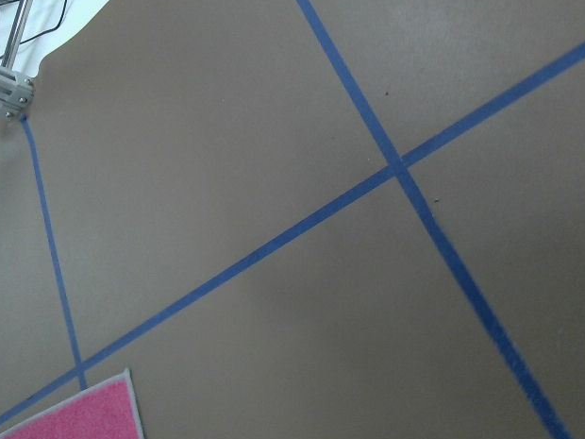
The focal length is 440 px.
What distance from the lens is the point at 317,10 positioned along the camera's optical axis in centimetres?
38.7

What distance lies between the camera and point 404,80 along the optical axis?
13.19 inches

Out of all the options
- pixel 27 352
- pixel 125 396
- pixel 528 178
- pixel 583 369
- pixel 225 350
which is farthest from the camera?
pixel 27 352

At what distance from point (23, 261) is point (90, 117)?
7.95 inches

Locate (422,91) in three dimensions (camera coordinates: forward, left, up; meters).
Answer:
(0.327, -0.098, 0.097)

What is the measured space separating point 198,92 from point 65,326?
11.78 inches

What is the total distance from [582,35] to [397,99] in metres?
0.123

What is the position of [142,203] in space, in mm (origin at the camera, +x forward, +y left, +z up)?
(458, 157, 17)

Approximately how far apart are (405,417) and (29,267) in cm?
47.8

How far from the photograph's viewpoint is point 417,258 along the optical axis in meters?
0.309

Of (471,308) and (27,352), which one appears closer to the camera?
(471,308)

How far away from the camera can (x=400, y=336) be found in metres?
0.307

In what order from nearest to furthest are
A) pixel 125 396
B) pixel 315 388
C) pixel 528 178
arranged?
pixel 528 178, pixel 315 388, pixel 125 396

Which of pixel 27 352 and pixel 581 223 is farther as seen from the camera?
pixel 27 352

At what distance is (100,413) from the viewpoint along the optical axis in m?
0.436

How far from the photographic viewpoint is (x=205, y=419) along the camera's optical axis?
37.6 centimetres

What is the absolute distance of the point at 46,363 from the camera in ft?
1.627

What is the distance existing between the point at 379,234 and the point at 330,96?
126 millimetres

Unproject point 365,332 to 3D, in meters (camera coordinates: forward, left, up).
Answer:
(0.320, -0.054, -0.083)

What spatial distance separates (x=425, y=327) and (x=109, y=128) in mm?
409

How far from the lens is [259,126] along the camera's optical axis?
398mm

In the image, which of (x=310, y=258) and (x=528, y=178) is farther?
(x=310, y=258)

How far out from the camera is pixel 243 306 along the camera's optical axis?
37.6 centimetres
